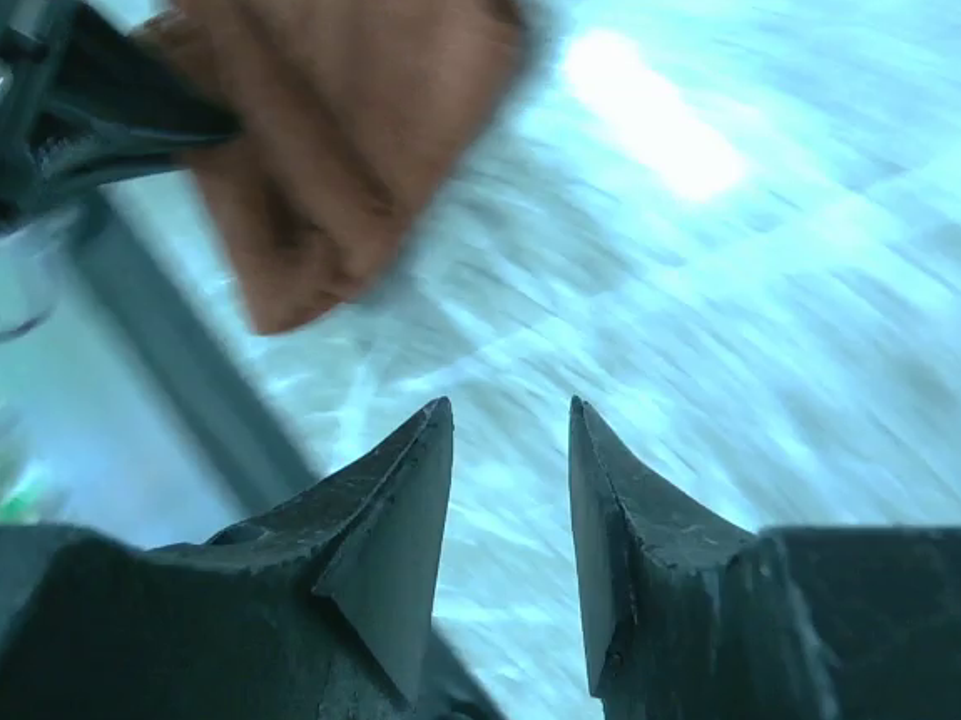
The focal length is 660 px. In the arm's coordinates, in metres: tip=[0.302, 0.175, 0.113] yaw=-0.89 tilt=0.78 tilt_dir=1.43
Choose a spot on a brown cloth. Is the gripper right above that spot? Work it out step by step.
Brown cloth: at (363, 54)
Where the gripper would land: (680, 307)
Error right in the image ≈ -0.137 m
Error up in the image ≈ 0.087 m
Image right, in the arm's axes = (cos(yaw), sin(yaw)) = (cos(-0.89), sin(-0.89)) = (0.629, -0.777)
Image up, in the arm's axes = (-sin(yaw), cos(yaw)) = (0.777, 0.629)
Move = error right × image right + error up × image up = -0.137 × (0.629, -0.777) + 0.087 × (0.777, 0.629) = (-0.019, 0.161) m
Goal = tip + move = (0.302, 0.175) + (-0.019, 0.161) = (0.283, 0.336) m
Length of the move = √((-0.019)² + 0.161²) = 0.162 m
Lined up (within 0.02 m)? 0.162 ≥ 0.02, so no
